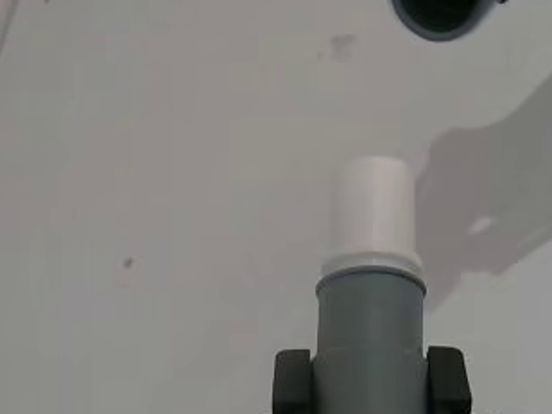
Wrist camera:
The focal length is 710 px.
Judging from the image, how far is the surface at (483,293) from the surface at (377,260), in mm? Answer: Roughly 164 mm in a straight line.
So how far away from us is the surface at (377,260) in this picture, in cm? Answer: About 15.9 cm from the camera.
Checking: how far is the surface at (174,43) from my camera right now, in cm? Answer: Its depth is about 45.7 cm.
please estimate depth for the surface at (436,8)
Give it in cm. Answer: I'd say 19.2 cm.
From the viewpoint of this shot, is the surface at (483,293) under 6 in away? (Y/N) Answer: N
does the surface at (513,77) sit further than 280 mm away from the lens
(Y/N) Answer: Y
